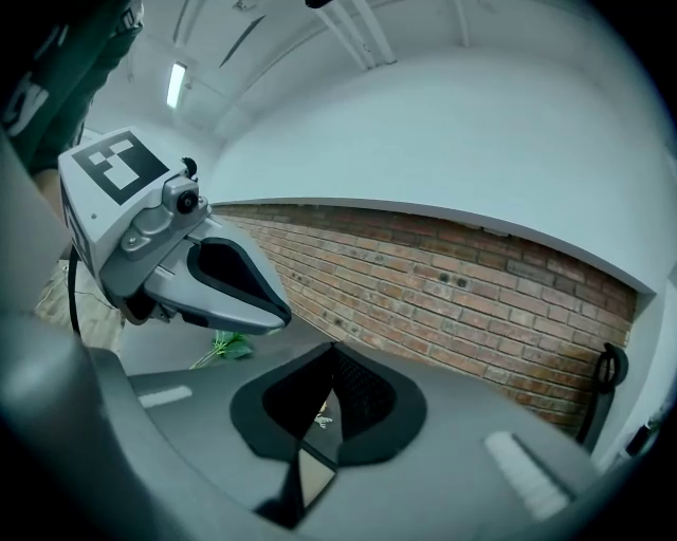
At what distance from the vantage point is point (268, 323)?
0.11 meters

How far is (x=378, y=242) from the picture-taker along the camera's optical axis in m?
0.73

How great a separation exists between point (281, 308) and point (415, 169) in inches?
27.66

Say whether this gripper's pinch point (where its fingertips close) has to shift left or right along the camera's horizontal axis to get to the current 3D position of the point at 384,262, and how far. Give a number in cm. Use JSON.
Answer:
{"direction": "right", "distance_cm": 22.7}

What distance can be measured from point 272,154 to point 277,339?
1.49 meters

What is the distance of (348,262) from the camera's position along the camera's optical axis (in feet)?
2.64

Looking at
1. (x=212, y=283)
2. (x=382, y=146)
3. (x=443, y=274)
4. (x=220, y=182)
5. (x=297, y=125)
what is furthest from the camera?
(x=220, y=182)

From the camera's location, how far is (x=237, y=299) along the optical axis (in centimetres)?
10.1

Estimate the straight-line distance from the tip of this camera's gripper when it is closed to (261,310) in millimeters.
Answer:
51

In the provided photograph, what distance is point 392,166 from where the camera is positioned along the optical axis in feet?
1.99

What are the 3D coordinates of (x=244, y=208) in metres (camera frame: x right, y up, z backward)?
(-1.019, 0.631, -1.602)

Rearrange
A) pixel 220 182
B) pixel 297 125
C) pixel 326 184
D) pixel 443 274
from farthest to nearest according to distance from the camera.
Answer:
pixel 220 182, pixel 297 125, pixel 326 184, pixel 443 274

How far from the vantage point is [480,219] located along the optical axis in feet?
1.41

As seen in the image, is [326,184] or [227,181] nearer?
[326,184]

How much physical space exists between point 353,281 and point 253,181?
1362 millimetres

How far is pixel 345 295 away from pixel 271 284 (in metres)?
0.68

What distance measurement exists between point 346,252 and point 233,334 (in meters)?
0.61

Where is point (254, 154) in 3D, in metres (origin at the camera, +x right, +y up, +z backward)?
(-0.923, 1.252, -1.491)

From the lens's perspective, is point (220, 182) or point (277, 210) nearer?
point (277, 210)

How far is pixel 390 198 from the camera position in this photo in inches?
23.27

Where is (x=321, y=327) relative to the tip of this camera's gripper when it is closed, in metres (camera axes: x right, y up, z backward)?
(-0.072, -0.282, -0.717)

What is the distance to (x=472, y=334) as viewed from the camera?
465 millimetres

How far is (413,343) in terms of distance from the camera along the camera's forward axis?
0.58 metres

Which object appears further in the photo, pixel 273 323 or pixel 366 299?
pixel 366 299

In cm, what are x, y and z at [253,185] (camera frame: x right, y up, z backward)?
(-76.4, 73.8, -130.2)

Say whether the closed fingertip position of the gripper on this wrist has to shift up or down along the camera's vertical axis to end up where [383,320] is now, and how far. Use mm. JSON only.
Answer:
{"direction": "down", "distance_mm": 192}

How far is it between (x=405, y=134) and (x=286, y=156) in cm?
89.6
